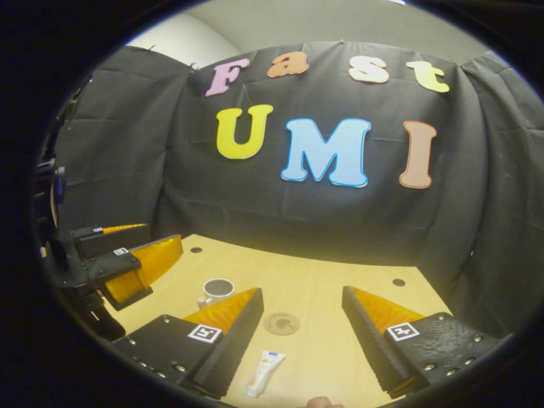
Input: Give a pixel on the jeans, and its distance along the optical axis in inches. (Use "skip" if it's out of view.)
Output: skip
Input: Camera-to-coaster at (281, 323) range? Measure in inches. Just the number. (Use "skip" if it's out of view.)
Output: 14.4
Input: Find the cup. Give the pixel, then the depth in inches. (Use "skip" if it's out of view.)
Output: (218, 289), 16.7 in
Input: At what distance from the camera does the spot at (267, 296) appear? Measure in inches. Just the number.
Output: 19.3
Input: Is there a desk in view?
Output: yes
